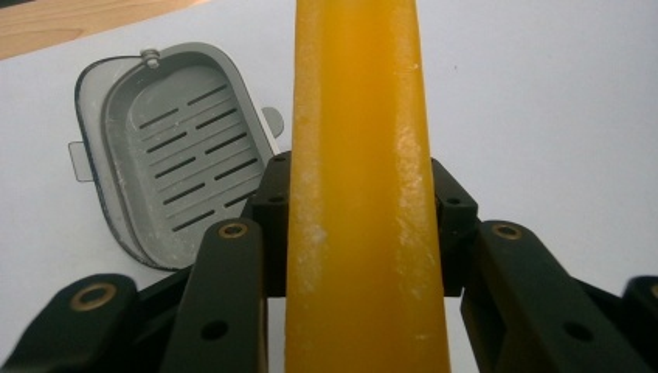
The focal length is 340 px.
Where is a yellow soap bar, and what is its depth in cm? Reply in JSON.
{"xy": [363, 314], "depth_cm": 6.8}
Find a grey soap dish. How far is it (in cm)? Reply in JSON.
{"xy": [179, 143], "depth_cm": 18.8}
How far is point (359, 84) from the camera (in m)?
0.081
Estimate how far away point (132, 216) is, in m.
0.171
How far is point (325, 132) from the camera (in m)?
0.078
